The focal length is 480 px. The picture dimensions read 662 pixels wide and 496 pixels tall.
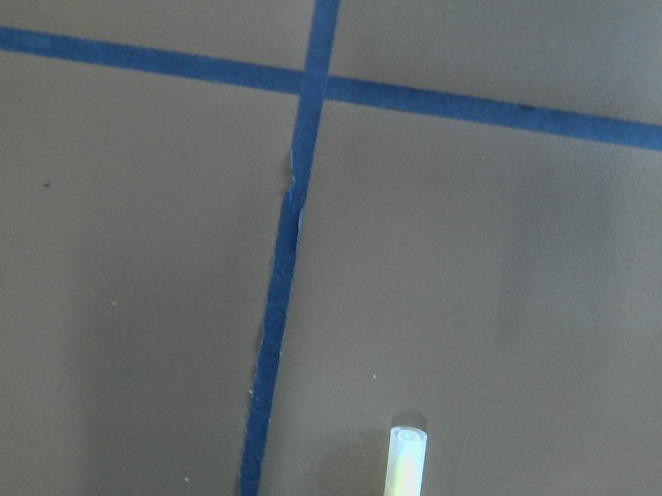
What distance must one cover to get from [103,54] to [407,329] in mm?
177

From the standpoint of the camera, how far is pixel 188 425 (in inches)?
8.61

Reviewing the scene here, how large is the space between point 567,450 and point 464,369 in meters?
0.058

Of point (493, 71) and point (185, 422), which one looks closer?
point (493, 71)

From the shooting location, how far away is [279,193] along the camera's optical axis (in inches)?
8.14

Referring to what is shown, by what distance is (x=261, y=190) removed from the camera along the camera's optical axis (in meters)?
0.207

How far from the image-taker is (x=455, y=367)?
21.0 cm

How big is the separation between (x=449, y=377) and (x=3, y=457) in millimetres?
212

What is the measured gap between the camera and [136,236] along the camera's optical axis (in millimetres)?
212

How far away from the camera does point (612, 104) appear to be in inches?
7.74

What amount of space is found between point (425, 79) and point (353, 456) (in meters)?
0.168

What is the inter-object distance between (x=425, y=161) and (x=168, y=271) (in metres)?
0.122

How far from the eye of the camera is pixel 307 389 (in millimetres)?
214

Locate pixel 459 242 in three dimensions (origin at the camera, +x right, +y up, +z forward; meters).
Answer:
(0.055, 0.002, 0.205)

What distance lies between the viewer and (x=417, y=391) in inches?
8.33

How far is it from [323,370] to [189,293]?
2.70 inches

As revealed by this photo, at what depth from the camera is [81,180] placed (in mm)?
211

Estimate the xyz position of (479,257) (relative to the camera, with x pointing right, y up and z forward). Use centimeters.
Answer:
(6.3, -0.5, 20.5)

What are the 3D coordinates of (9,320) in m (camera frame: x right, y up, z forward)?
(-0.148, -0.034, 0.219)
